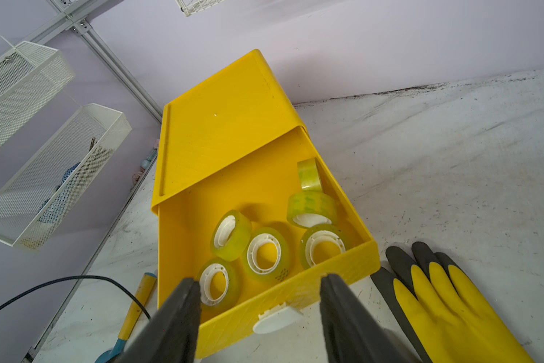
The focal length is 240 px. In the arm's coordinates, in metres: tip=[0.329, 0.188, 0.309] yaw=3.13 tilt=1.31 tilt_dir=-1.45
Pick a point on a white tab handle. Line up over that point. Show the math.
White tab handle: pixel (275, 318)
Where the gripper would land: below the picture
Error right in the picture ≈ -0.034 m
Error up in the picture ≈ 0.017 m
Picture right, in the arm's axes = (cos(yaw), sin(yaw)) = (cos(3.13), sin(3.13)) = (-1.000, 0.012)
Picture up, in the arm's axes = (-sin(yaw), cos(yaw)) = (-0.012, -1.000)
Move = error right × picture right + error up × picture up = -0.034 × (-1.000, 0.012) + 0.017 × (-0.012, -1.000) = (0.034, -0.017) m
New position = tip + move = (0.329, 0.188) + (0.034, -0.017) = (0.363, 0.171) m
Distance to move = √(0.034² + (-0.017)²) = 0.038 m
Lined up to begin with (within 0.02 m)? 0.038 ≥ 0.02, so no
